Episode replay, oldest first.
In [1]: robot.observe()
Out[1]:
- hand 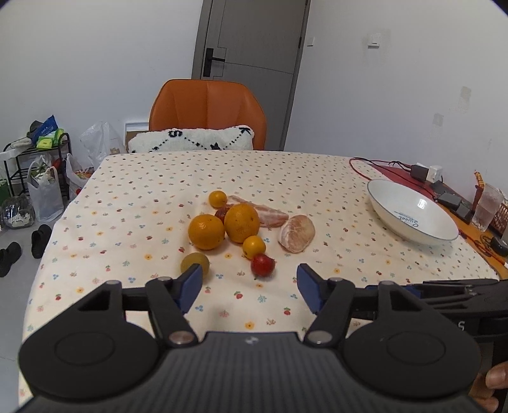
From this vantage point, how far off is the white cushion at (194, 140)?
78.2 cm

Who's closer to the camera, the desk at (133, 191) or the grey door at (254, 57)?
the desk

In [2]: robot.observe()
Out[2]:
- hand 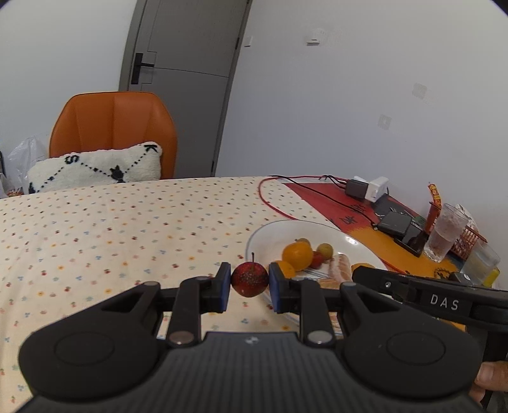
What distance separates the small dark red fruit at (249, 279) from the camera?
13.5 cm

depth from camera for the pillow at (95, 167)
60.4 cm

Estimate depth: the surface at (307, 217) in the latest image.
46.4 cm

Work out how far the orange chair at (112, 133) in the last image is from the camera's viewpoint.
72.2 cm

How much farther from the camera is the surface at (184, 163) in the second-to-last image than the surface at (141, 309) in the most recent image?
37.5 cm

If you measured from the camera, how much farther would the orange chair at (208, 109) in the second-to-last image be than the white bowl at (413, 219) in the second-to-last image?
51.7 cm

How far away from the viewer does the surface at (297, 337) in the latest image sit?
6.0 cm

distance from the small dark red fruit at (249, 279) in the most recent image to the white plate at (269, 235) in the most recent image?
19.0 cm

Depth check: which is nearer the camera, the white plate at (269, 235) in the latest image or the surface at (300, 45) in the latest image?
the white plate at (269, 235) in the latest image

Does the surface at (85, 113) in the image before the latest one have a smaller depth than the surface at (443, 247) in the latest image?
no

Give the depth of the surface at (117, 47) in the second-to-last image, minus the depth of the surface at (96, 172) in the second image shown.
59.0 cm

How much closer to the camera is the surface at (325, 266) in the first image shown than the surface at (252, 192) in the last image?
26.1 cm

